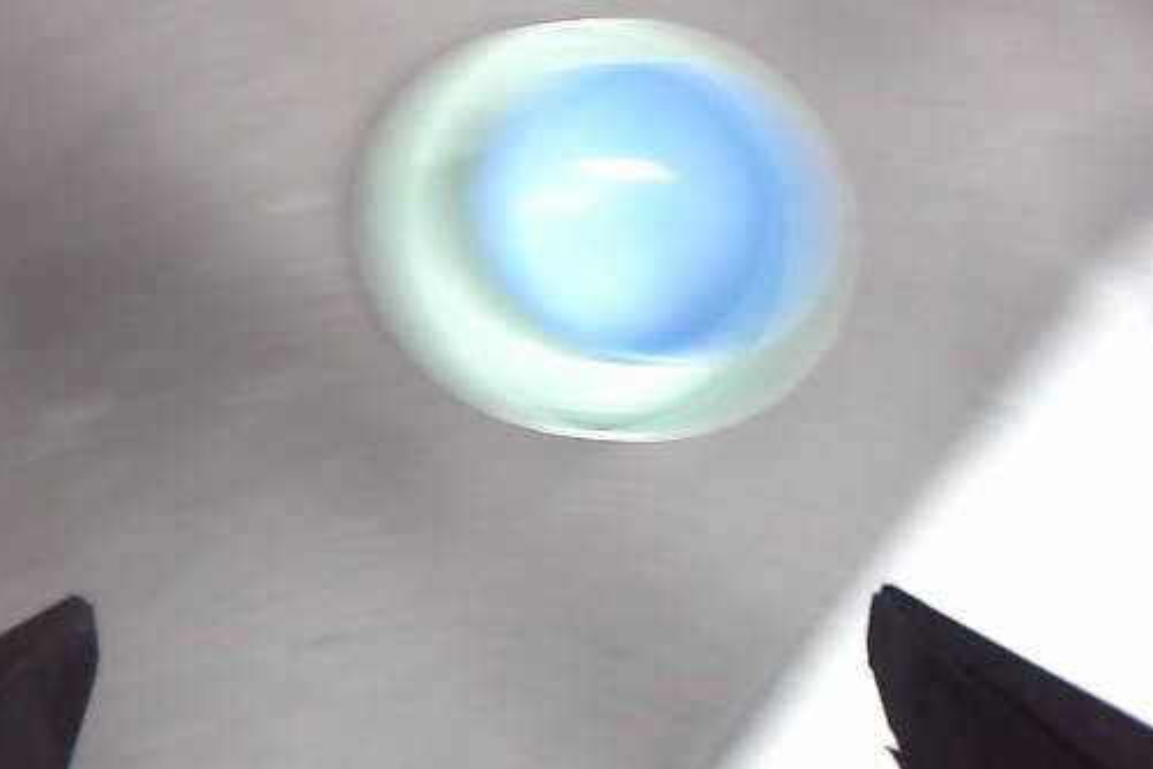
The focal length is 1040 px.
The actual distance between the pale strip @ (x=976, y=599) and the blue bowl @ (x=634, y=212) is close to 23.0 cm.
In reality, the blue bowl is 14.0 cm wide.
